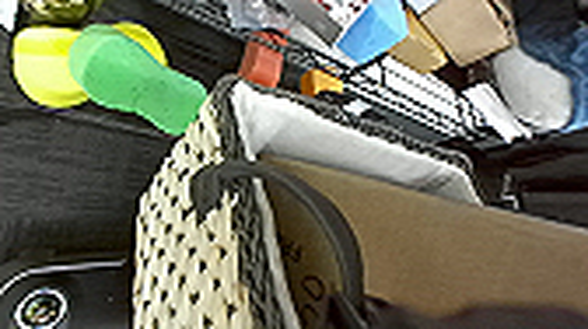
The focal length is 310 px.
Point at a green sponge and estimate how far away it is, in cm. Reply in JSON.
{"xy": [131, 82], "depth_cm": 48.7}
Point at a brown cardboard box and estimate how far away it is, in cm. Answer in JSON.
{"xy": [467, 26], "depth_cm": 47.7}
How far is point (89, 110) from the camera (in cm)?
71.6
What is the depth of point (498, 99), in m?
0.520
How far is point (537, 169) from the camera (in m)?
1.284
